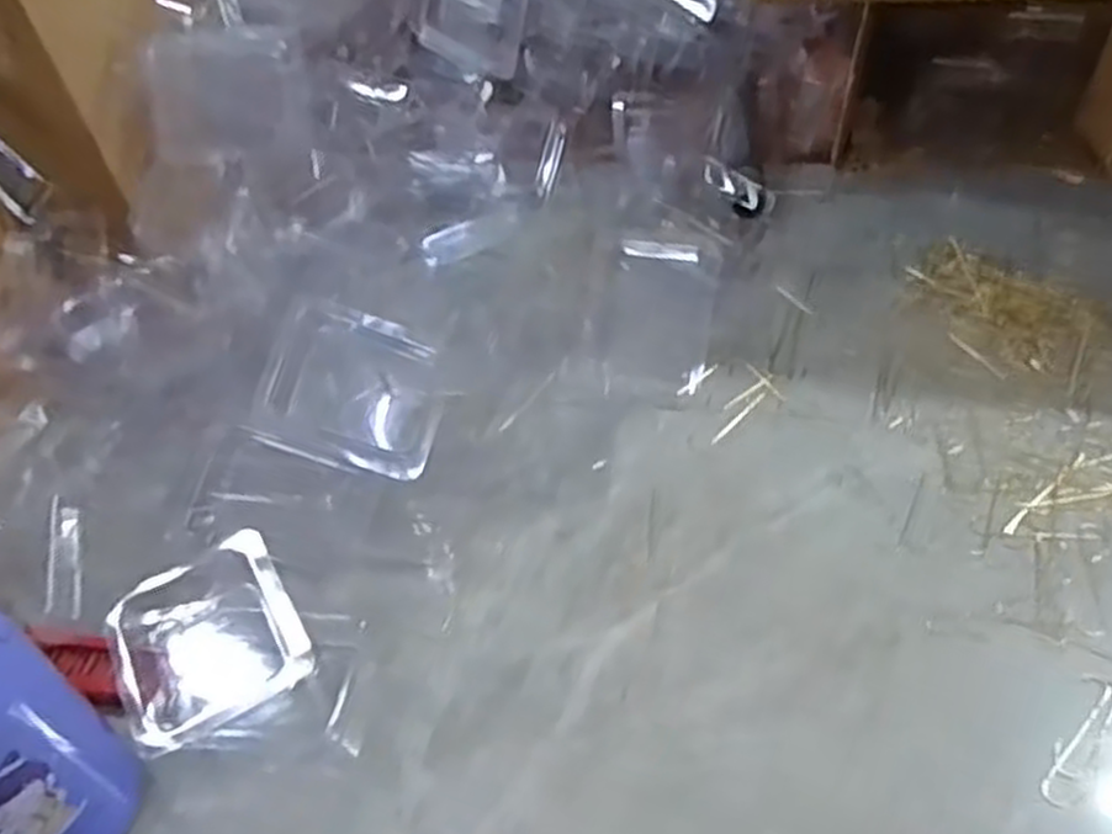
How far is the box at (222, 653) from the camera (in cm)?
44.1
